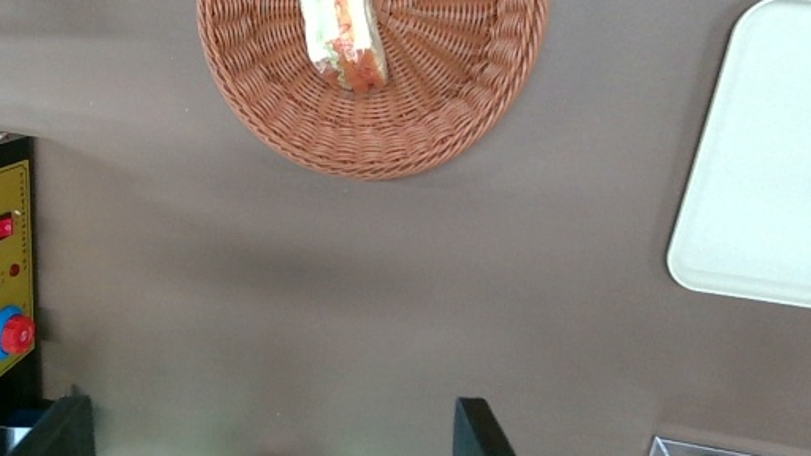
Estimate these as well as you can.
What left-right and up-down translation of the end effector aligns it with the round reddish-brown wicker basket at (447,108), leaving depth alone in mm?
Roughly 126 mm to the right and 78 mm up.
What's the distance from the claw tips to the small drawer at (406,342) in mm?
There isn't a small drawer in this view.
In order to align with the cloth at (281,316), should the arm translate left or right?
I can't see the cloth here.
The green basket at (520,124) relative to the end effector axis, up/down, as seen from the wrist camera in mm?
I don't see the green basket anywhere in the frame.
